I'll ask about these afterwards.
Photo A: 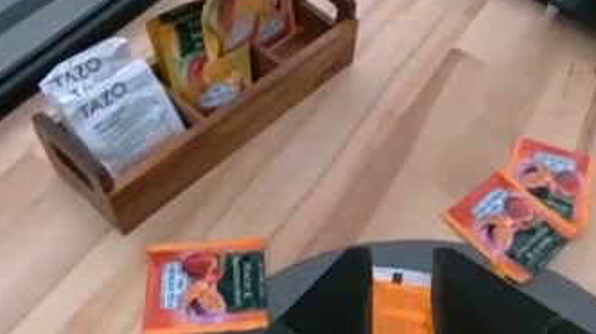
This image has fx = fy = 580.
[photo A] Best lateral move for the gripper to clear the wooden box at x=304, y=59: right.
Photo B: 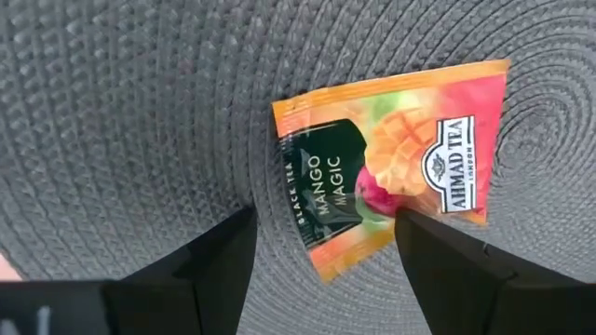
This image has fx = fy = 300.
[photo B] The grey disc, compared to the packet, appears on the left side in the image.
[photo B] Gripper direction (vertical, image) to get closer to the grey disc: up.
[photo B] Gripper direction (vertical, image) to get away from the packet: down.
